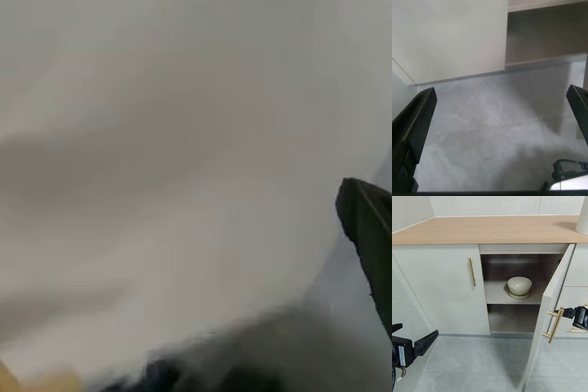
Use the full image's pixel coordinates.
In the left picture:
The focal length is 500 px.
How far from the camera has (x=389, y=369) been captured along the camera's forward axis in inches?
26.13

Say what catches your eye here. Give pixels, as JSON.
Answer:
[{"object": "handle", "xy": [5, 389]}]

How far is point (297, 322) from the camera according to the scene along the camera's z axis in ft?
2.324

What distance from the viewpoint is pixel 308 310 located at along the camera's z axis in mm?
702

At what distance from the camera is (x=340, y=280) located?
0.683 metres

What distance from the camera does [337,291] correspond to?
2.246ft

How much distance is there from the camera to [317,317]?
698 mm

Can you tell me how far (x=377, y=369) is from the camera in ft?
2.194

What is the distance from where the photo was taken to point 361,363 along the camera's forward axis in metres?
0.675
